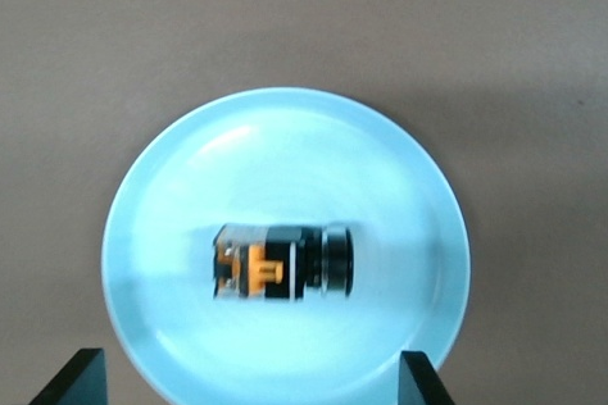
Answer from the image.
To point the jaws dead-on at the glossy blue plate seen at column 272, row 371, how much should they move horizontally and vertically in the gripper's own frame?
0.4 cm to the right, 4.6 cm down
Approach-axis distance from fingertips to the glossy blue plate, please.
10.3 cm
